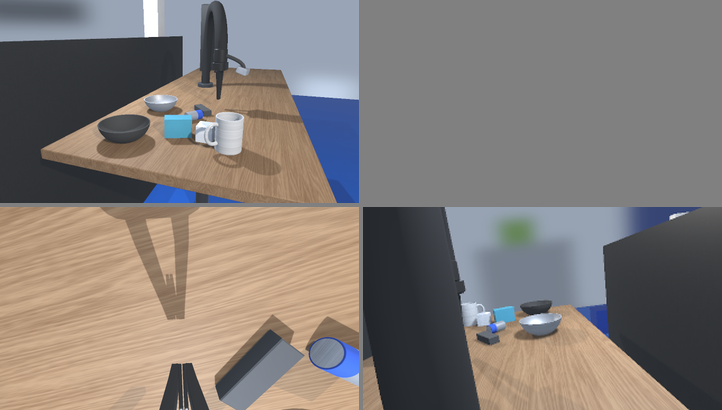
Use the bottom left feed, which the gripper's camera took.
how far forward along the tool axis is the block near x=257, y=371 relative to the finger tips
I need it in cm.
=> About 2.0 cm
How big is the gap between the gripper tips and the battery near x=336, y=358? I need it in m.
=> About 0.143 m
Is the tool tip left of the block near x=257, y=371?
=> Yep
